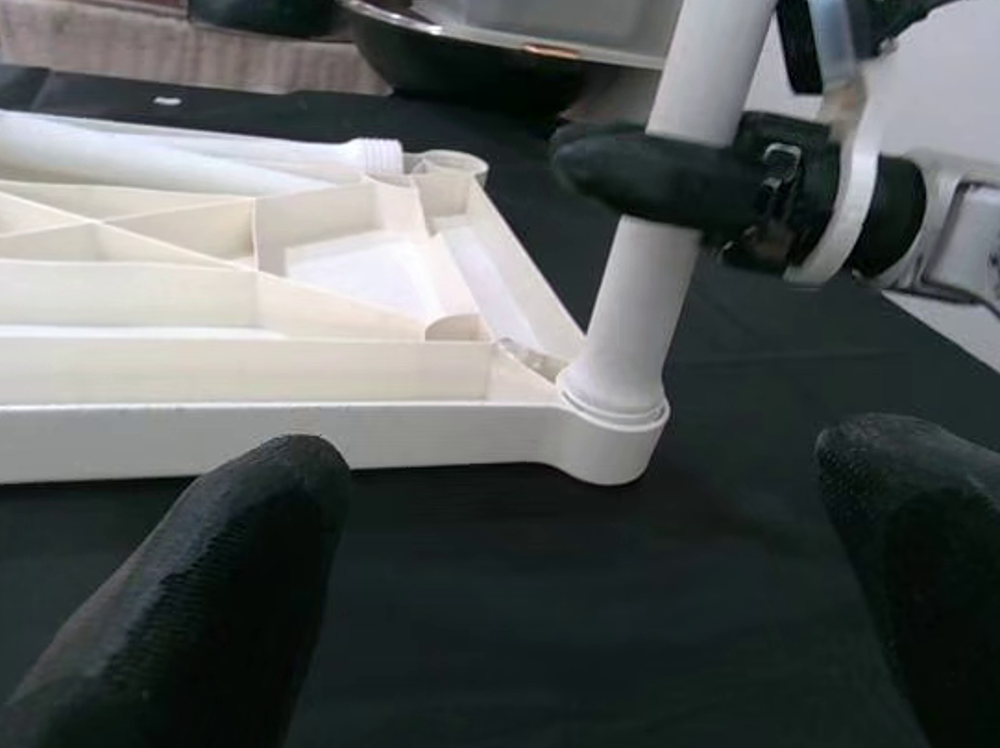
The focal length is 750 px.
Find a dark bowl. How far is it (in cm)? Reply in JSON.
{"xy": [409, 61], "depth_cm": 81.3}
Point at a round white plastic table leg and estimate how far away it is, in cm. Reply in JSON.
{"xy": [610, 385], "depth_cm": 30.4}
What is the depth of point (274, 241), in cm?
44.7
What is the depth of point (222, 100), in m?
0.711
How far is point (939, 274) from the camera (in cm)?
27.8
